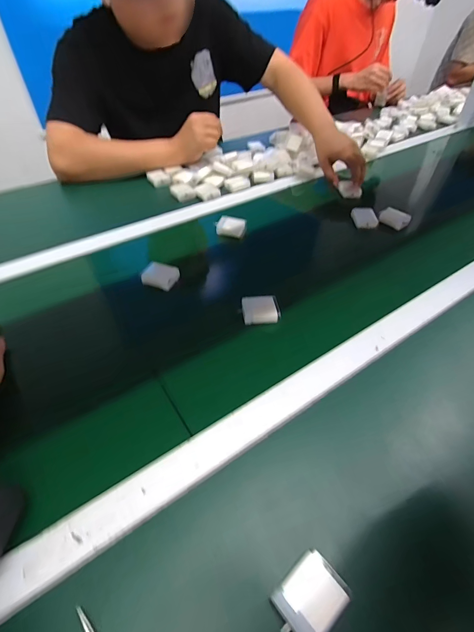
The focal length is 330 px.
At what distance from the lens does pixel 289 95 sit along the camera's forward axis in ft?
2.64

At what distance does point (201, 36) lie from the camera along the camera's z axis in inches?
34.43

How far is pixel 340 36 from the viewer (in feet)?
3.85

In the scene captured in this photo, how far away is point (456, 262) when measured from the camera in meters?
0.68

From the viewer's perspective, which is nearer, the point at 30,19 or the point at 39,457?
the point at 39,457

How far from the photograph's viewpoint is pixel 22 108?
1289 mm

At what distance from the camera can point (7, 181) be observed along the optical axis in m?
1.39

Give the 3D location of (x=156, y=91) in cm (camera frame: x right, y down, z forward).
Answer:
(-22.7, -63.0, 92.0)

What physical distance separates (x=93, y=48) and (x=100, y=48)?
0.054 ft

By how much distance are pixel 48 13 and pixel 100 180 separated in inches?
35.87

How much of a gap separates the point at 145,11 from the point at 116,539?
35.10 inches

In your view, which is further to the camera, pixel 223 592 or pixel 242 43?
pixel 242 43

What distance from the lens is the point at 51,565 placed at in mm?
277

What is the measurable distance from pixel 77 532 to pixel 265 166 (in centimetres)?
75.4

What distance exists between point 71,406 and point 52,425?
31 mm

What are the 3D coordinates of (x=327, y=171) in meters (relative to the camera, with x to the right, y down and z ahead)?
(0.207, -0.331, 0.752)

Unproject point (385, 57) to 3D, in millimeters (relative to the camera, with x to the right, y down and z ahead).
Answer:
(605, -1057, 1337)

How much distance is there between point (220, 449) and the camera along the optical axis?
34.7cm

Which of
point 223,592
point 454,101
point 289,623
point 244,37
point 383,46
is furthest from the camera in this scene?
point 383,46

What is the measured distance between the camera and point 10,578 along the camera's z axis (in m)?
0.27

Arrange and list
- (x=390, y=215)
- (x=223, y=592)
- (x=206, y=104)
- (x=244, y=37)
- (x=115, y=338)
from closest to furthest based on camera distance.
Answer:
(x=223, y=592) → (x=115, y=338) → (x=390, y=215) → (x=244, y=37) → (x=206, y=104)

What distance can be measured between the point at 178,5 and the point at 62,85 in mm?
320
